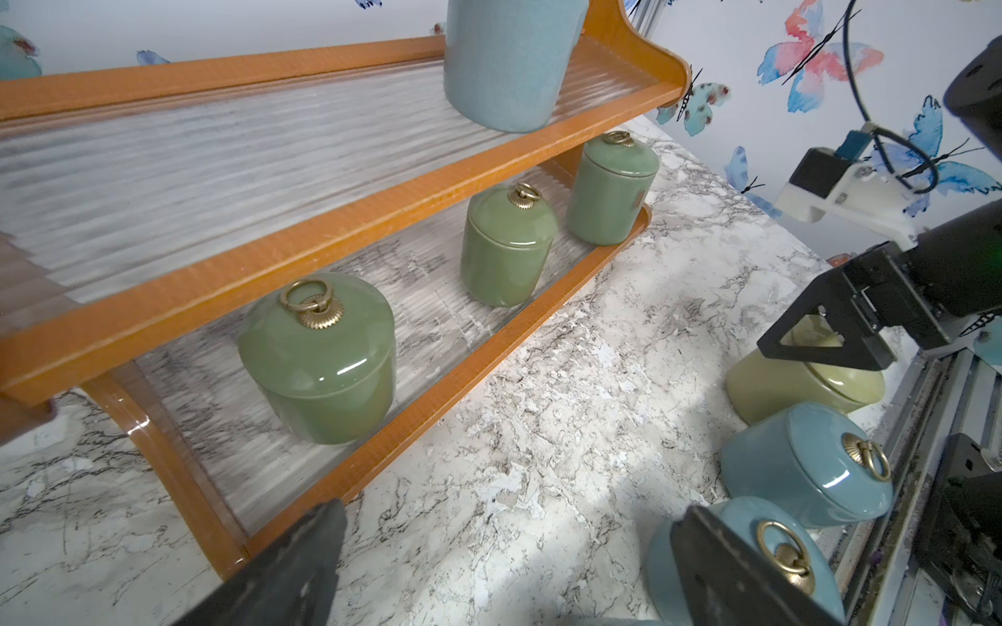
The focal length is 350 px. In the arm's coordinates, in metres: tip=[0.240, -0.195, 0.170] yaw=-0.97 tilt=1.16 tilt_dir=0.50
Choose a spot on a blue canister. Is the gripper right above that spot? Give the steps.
Blue canister: pixel (507, 65)
Spot straight below the gripper: (448, 575)
Gap right in the picture ~ -0.008 m, ignoring height (the point only appears right of the landing spot because of the viewpoint)
Gap up in the picture ~ 0.204 m
Picture right, in the arm's axes = (cos(yaw), sin(yaw)) = (cos(-0.97), sin(-0.97)) = (0.565, -0.825)
Picture up, in the arm's axes = (-sin(yaw), cos(yaw)) = (0.825, 0.565)
Move = gap right * picture right + gap up * picture up = -0.008 * (0.565, -0.825) + 0.204 * (0.825, 0.565) = (0.164, 0.122) m
New position = tip + move = (0.240, -0.195) + (0.164, 0.122) = (0.404, -0.073) m
Length of the move = sqrt(0.164**2 + 0.122**2) = 0.204 m
Lined up (within 0.02 m)? 0.204 >= 0.02, so no
